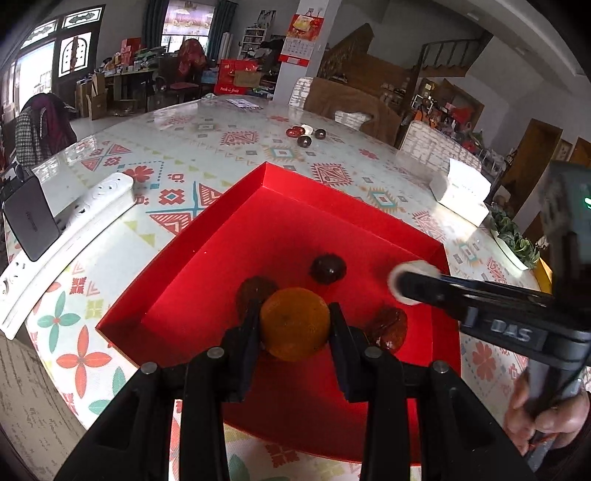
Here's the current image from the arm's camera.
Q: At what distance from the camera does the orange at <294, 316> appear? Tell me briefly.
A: 10 cm, roughly.
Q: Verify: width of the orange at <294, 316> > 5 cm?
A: No.
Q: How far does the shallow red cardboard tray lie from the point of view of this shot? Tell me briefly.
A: I'd estimate 23 cm.
